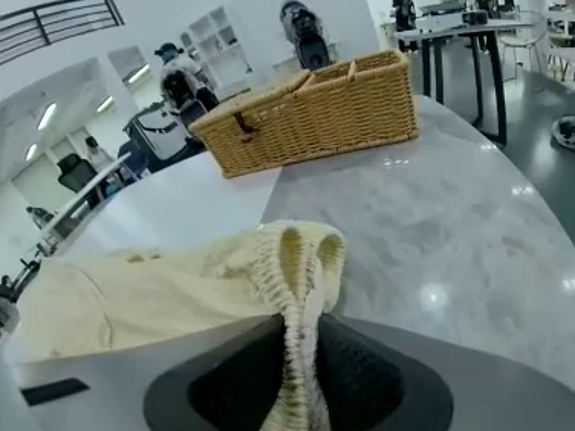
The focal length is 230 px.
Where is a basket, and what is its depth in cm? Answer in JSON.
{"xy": [358, 104], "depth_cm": 25.0}
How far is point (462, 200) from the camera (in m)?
0.17
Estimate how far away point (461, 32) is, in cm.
88.3
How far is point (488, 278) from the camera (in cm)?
11.9
